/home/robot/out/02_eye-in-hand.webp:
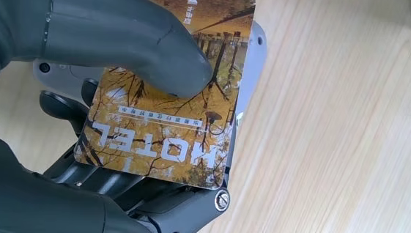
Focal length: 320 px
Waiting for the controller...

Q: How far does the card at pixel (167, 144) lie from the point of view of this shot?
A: 0.119 meters
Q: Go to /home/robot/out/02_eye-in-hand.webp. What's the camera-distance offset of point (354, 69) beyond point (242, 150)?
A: 0.038 meters
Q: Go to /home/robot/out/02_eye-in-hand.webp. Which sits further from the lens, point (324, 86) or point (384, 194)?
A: Point (384, 194)
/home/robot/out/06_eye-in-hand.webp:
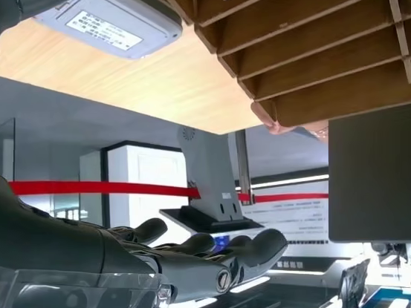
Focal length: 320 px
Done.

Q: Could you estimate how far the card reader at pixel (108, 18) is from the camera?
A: 0.285 meters
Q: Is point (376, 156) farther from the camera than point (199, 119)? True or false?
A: False
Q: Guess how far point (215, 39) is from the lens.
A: 0.205 meters
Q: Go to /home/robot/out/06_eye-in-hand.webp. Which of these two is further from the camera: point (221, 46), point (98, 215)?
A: Point (98, 215)
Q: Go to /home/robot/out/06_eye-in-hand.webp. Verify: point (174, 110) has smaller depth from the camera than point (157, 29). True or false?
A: False
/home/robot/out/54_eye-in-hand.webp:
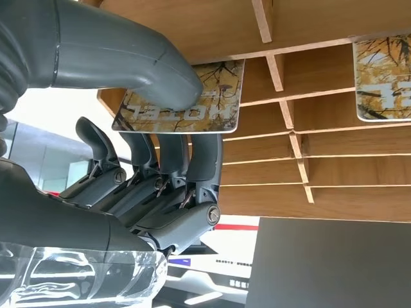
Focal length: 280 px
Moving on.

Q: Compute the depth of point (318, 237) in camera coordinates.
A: 0.274 meters
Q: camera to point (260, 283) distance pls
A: 0.280 meters
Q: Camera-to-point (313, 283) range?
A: 0.257 meters
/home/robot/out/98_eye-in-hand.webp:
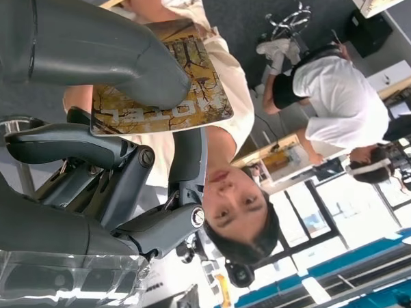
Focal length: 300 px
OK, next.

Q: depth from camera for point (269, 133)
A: 2.674 meters
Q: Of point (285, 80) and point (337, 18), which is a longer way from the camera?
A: Point (337, 18)
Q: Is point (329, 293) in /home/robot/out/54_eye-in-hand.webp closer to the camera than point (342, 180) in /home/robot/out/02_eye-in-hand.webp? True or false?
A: True
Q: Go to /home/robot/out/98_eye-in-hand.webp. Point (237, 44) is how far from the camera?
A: 2.309 meters
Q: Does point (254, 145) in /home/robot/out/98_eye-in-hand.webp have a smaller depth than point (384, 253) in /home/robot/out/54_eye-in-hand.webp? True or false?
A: False
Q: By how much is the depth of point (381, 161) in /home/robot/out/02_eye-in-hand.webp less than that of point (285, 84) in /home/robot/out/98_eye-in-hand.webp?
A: 1.920 meters
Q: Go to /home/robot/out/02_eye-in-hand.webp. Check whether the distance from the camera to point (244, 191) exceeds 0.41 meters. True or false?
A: False
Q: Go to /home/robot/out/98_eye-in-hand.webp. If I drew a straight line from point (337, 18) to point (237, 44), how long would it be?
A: 0.992 meters
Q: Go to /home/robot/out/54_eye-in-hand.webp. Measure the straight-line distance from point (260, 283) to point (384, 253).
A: 0.116 meters
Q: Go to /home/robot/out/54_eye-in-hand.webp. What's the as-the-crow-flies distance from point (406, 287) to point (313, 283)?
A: 0.071 meters
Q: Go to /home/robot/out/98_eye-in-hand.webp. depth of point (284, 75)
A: 2.278 meters
